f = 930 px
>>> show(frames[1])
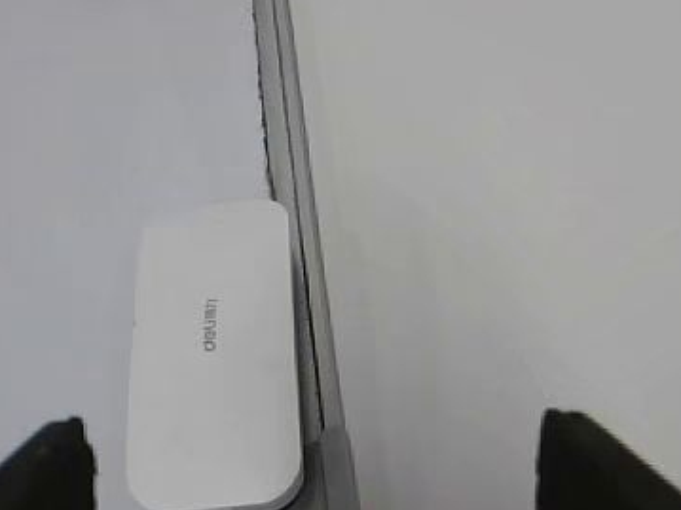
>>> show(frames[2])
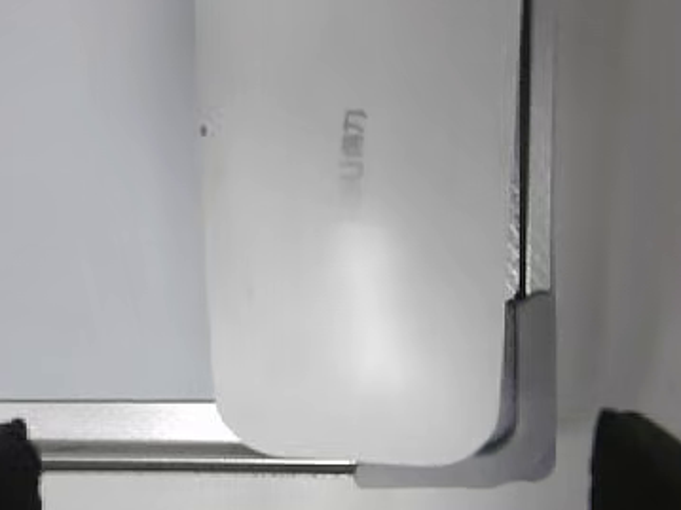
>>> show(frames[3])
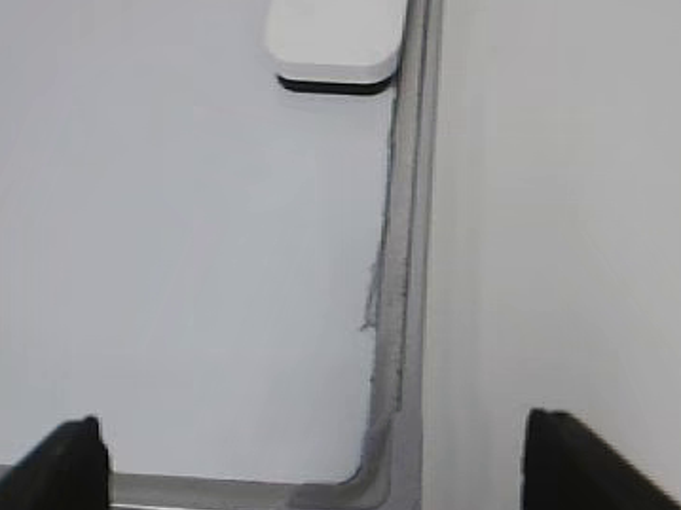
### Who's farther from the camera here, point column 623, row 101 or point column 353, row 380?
Point column 623, row 101.

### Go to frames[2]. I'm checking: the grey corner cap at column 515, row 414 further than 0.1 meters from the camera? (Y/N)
Y.

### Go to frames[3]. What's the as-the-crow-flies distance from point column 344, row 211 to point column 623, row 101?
0.140 meters.

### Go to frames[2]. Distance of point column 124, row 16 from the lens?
0.218 meters.

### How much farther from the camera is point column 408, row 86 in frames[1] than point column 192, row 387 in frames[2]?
0.219 meters.

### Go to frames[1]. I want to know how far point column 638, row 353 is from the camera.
0.360 meters.

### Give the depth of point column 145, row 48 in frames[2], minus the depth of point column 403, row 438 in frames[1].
-0.127 meters.

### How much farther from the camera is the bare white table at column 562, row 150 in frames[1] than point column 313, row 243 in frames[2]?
0.224 meters.

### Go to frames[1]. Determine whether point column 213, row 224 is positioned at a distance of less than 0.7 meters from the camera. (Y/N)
Y.

